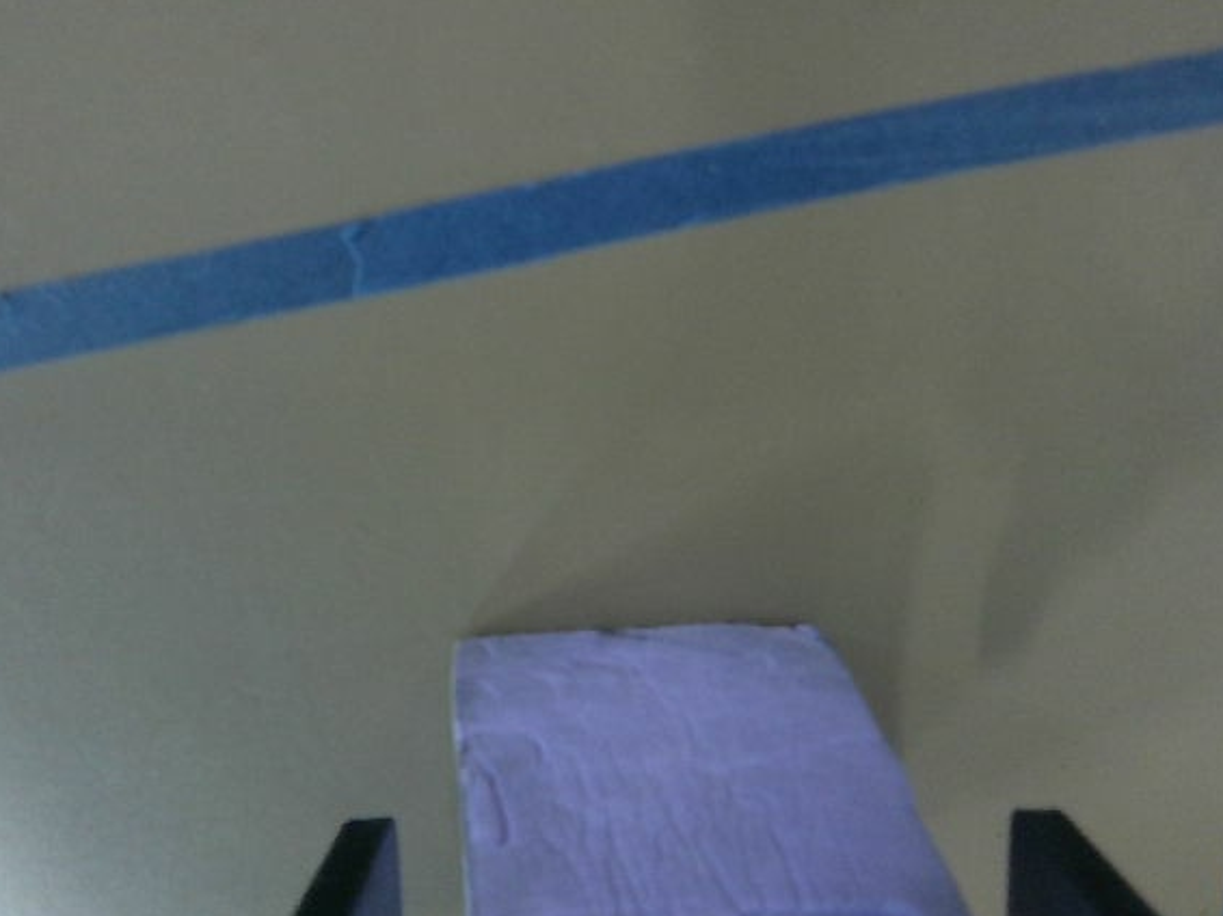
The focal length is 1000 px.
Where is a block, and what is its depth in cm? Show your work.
Location: (699, 811)
Edge pixels: (463, 809), (915, 809)
Size in pixels = 915 − 463 = 452 px
Real size ≈ 5.5 cm
Distance = focal length × real size ÷ size in pixels = 1000 × 5.5 ÷ 452 = 12.2 cm
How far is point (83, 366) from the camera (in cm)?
13.2
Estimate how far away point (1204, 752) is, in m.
0.19
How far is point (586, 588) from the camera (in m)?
0.16
